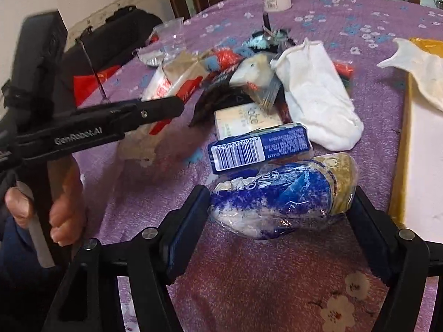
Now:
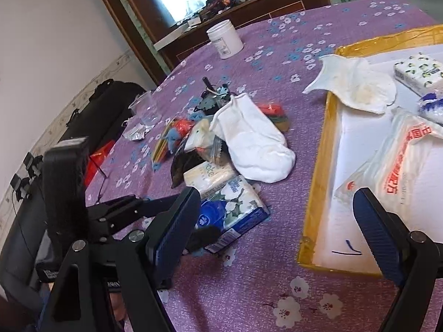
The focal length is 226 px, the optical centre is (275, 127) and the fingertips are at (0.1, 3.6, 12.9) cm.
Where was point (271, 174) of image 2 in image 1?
[336, 141]
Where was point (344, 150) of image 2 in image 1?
[415, 139]
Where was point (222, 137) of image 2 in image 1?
[285, 81]
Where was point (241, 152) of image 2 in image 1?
[306, 105]
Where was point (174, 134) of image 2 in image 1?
[212, 64]
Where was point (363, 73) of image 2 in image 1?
[438, 69]
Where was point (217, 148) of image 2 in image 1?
[272, 92]
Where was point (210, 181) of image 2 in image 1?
[253, 129]
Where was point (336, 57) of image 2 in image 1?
[411, 44]
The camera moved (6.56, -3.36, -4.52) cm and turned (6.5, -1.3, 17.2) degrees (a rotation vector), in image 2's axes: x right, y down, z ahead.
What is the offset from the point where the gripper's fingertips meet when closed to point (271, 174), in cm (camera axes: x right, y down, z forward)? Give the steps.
Match in image 1: (336, 141)
Lens distortion: small
With the camera's turn undone = (336, 141) rotated by (-6.5, 1.3, -17.2) degrees = (347, 147)
Parallax in x = 347 − 271 = 76 px
Pixels from centre = 347 − 275 = 72 px
Depth = (focal length × move right − pixels from centre × move ahead) ÷ parallax = (226 × 6.56 − 72 × (-4.52)) ÷ 76 = (1482.56 − (-325.44)) ÷ 76 = 1808 ÷ 76 = 23.8 cm
Right of the camera = (x − centre x) × depth ÷ focal length = (271 − 275) × 23.8 ÷ 226 = -0.4 cm
Down from the camera = (y − centre y) × depth ÷ focal length = (174 − 127) × 23.8 ÷ 226 = 4.9 cm
From the fingertips = (right, down, depth) − fingertips = (-0.4, 4.9, 23.8) − (0.1, 3.6, 12.9) = (-0.5, 1.3, 10.9) cm
Between the fingers? no
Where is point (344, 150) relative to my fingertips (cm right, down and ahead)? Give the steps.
Match in image 1: (415, 139)
Lens distortion: too large to triangulate
Depth by eye ≈ 23.4 cm
Right of the camera ≈ 7.4 cm
Down from the camera ≈ 2.5 cm
From the fingertips = (right, down, depth) − fingertips = (7.4, 2.5, 23.4) − (0.1, 3.6, 12.9) = (7.3, -1.1, 10.5) cm
Between the fingers? no
